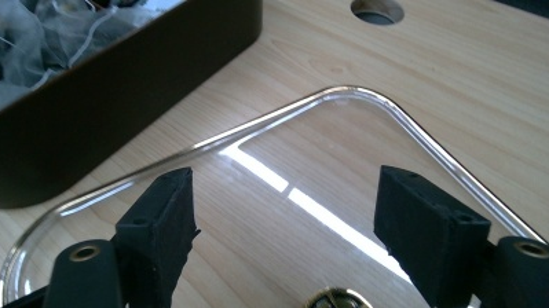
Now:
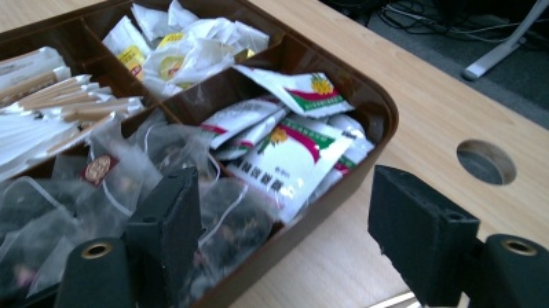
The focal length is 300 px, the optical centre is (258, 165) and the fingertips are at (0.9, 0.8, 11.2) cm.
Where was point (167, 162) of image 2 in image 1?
[40, 7]
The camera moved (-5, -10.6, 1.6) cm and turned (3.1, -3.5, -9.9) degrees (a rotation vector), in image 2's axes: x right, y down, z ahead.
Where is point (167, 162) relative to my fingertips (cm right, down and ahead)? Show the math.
In image 1: (40, 7)
Lens distortion: small
Without the rotation = (40, 7) rotated by (-3.1, 3.5, 9.9) degrees = (99, 2)
Disparity in y = 2 - 162 = -160 px
Pixels from centre = 2 - 165 = -163 px
Depth = (focal length * move down - pixels from centre * move ahead) / disparity = (300 * (-10.6) - (-163) * 1.6) / (-160) = (-3180 - (-260.8)) / (-160) = -2919.2 / (-160) = 18.2 cm
Right of the camera = (x - centre x) * depth / focal length = (167 - 258) * 18.2 / 300 = -5.5 cm
Down from the camera = (y - centre y) * depth / focal length = (162 - 165) * 18.2 / 300 = -0.2 cm
Offset = (right, down, depth) - fingertips = (-5.5, -0.2, 18.2) - (0.9, 0.8, 11.2) = (-6.4, -1.0, 7.0) cm
If I closed now, would that point be between the fingertips? no
